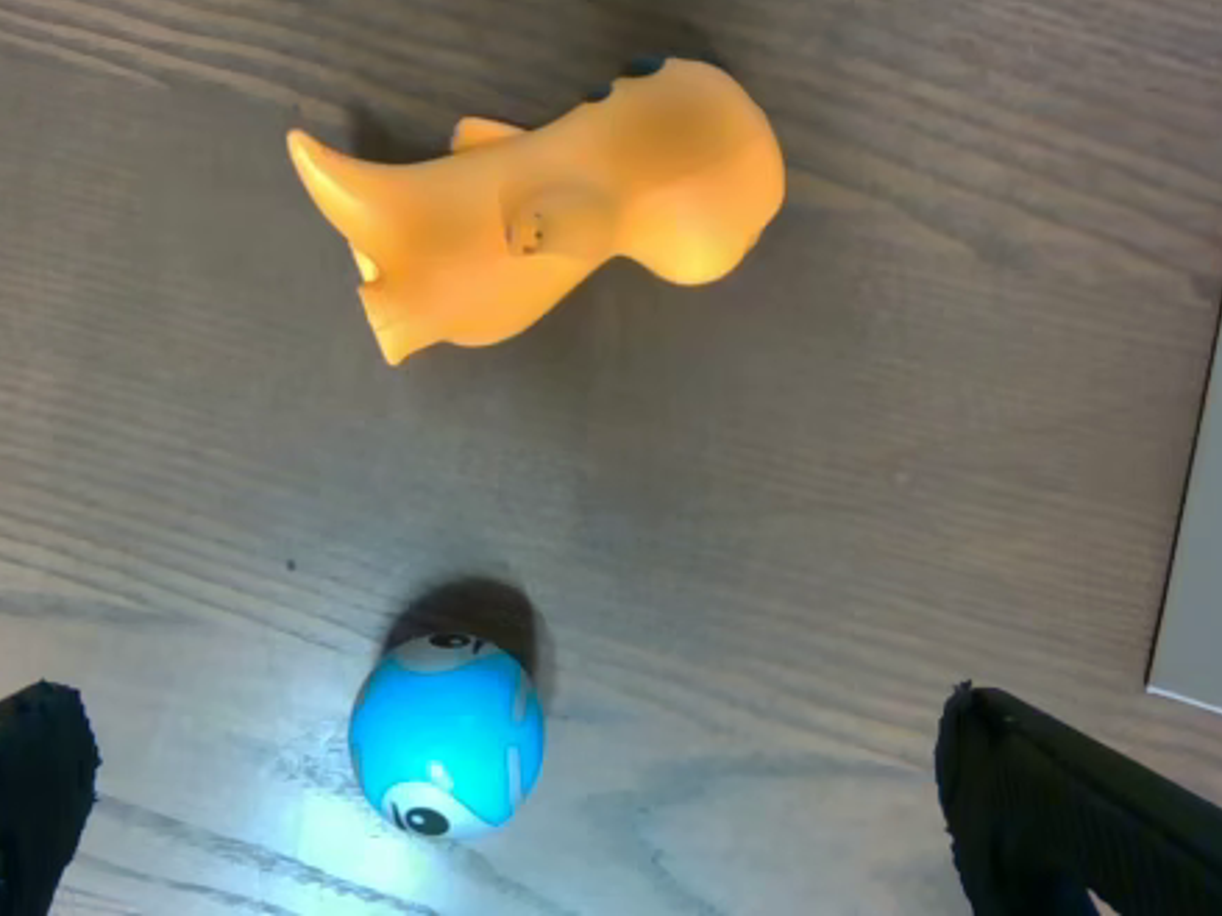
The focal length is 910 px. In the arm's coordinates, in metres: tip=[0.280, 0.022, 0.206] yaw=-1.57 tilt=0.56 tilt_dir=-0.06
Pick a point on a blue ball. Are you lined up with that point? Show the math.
Blue ball: pixel (446, 719)
Going straight down, the gripper lands at: (480, 577)
Gap right in the picture ≈ -0.009 m
Gap up in the picture ≈ -0.035 m
Picture right, in the arm's axes = (cos(yaw), sin(yaw)) = (cos(-1.57), sin(-1.57)) = (0.001, -1.000)
Picture up, in the arm's axes = (-sin(yaw), cos(yaw)) = (1.000, 0.001)
Move = gap right * picture right + gap up * picture up = -0.009 * (0.001, -1.000) + (-0.035) * (1.000, 0.001) = (-0.035, 0.009) m
Goal = tip + move = (0.280, 0.022) + (-0.035, 0.009) = (0.245, 0.031) m
Length of the move = sqrt((-0.035)^2 + 0.009^2) = 0.036 m
Lined up (within 0.02 m)? 0.036 >= 0.02, so no
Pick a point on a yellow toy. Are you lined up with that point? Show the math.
Yellow toy: pixel (644, 179)
Going straight down, the gripper lands at: (480, 577)
Gap right in the picture ≈ 0.046 m
Gap up in the picture ≈ 0.119 m
Picture right, in the arm's axes = (cos(yaw), sin(yaw)) = (cos(-1.57), sin(-1.57)) = (0.001, -1.000)
Picture up, in the arm's axes = (-sin(yaw), cos(yaw)) = (1.000, 0.001)
Move = gap right * picture right + gap up * picture up = 0.046 * (0.001, -1.000) + 0.119 * (1.000, 0.001) = (0.119, -0.046) m
Goal = tip + move = (0.280, 0.022) + (0.119, -0.046) = (0.399, -0.024) m
Length of the move = sqrt(0.119^2 + (-0.046)^2) = 0.128 m
Lined up (within 0.02 m)? 0.128 >= 0.02, so no
